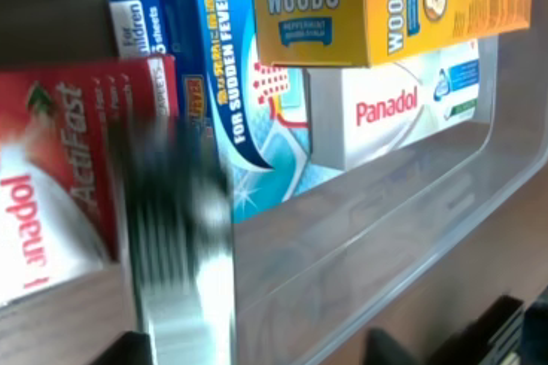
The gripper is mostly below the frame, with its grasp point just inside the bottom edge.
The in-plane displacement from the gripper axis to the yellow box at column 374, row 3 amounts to 5 centimeters right and 5 centimeters up.
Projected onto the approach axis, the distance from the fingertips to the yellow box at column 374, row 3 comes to 10 centimeters.
